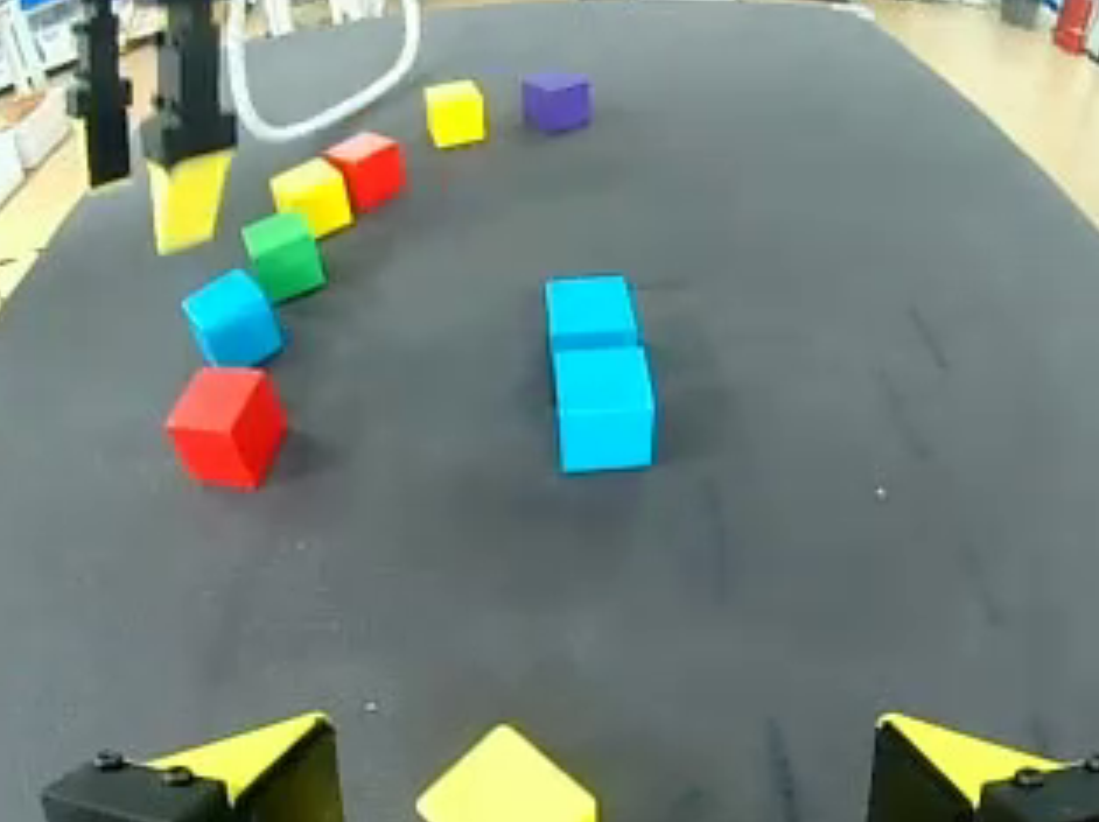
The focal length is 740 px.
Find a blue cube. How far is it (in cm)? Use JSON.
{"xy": [603, 390], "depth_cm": 23.5}
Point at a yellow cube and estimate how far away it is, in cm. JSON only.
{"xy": [505, 806], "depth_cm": 14.9}
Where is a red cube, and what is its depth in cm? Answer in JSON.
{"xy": [225, 424], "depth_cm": 22.0}
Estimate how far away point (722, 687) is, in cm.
20.1
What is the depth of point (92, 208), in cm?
38.5
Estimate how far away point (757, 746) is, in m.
0.19
